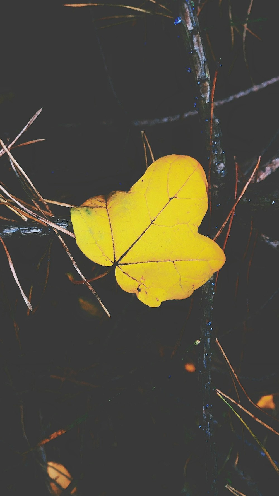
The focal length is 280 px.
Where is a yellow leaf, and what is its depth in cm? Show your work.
Location: (153, 232)
Opposite edges: (115, 277), (203, 171)
Size in pixels = √((203 − 115)² + (277 − 171)²) = 138 px
Physical size ≈ 5.6 cm
Depth = focal length × physical size / size in pixels = 280 × 5.6 / 138 = 11.4 cm
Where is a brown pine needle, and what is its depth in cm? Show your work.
Location: (238, 200)
Opposite edges: (214, 240), (261, 157)
Size in pixels = √((261 − 214)² + (240 − 157)²) = 95 px
Physical size ≈ 4.4 cm
Depth = focal length × physical size / size in pixels = 280 × 4.4 / 95 = 13.0 cm
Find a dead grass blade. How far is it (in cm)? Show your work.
Location: (117, 5)
Opposite edges: (64, 3), (172, 16)
Size in pixels = √((172 − 64)² + (16 − 3)²) = 109 px
Physical size ≈ 5.1 cm
Depth = focal length × physical size / size in pixels = 280 × 5.1 / 109 = 13.1 cm
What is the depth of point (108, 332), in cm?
17.8
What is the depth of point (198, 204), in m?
0.107
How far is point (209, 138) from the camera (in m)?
0.119
